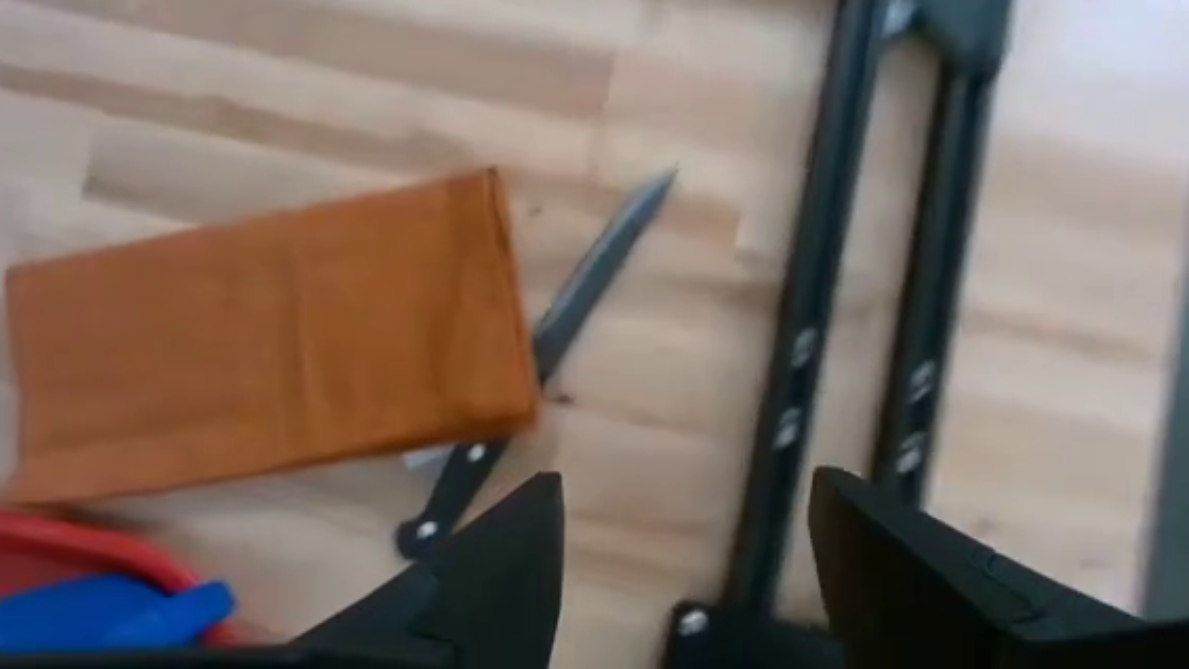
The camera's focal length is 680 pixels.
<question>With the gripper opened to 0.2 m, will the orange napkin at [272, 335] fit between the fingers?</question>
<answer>Yes</answer>
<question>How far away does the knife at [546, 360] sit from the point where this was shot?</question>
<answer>About 31.3 cm</answer>
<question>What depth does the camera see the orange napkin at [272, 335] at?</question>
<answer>About 30.6 cm</answer>
